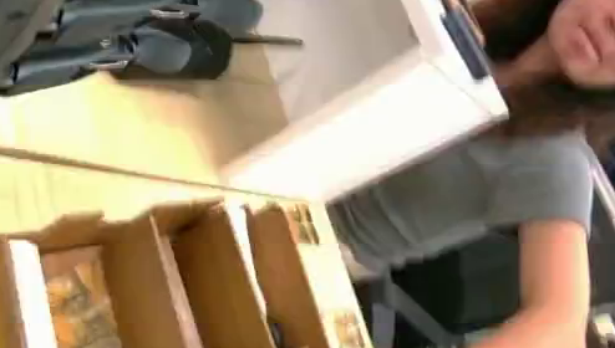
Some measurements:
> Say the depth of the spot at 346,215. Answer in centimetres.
75.6
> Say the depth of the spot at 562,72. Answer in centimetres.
65.2
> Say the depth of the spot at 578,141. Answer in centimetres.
64.5
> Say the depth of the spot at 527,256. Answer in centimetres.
60.8
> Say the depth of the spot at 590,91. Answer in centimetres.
65.1
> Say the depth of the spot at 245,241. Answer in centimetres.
32.1
